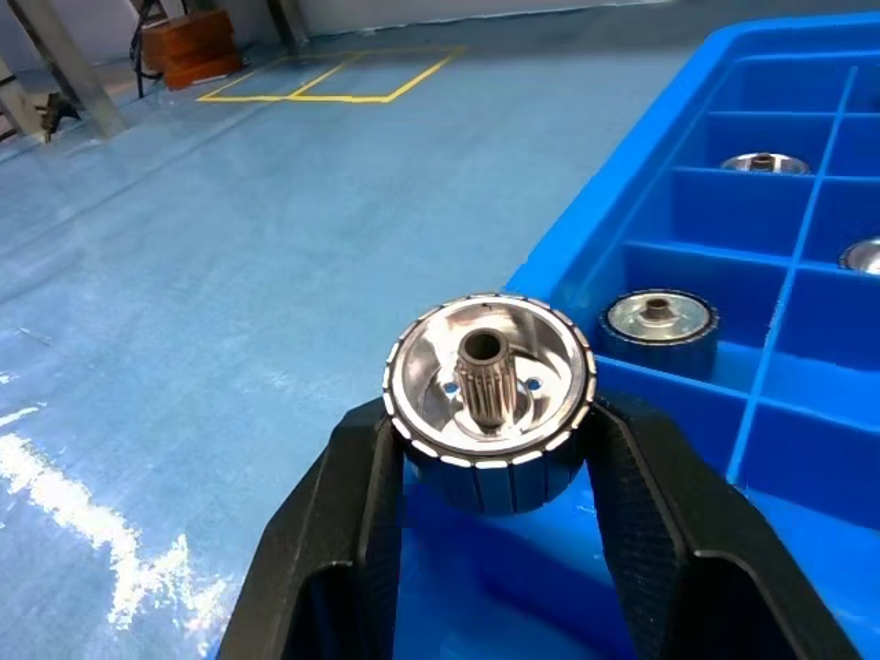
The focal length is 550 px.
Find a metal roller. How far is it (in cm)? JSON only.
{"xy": [490, 381], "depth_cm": 8.6}
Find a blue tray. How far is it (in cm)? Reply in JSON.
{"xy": [784, 418], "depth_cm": 13.3}
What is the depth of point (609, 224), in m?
0.18
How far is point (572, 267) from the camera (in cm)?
16.2
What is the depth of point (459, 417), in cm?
9.3
